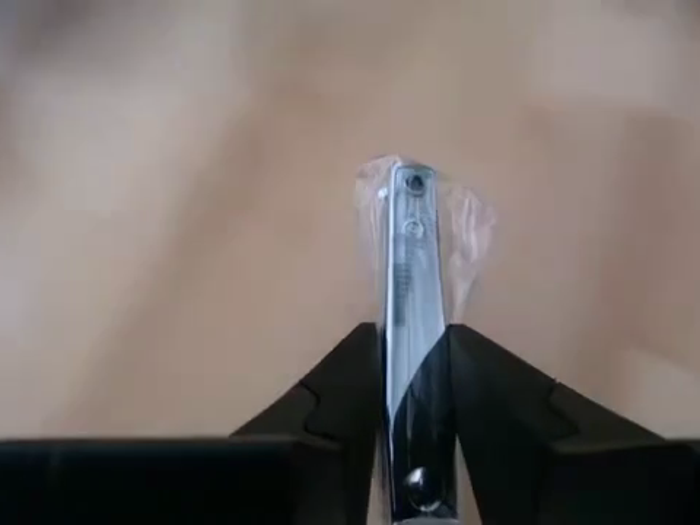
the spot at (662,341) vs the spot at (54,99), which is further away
The spot at (54,99).

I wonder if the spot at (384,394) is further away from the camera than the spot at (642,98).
Nope.

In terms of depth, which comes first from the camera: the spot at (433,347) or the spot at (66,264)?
The spot at (433,347).

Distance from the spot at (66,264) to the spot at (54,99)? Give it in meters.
0.082 metres.

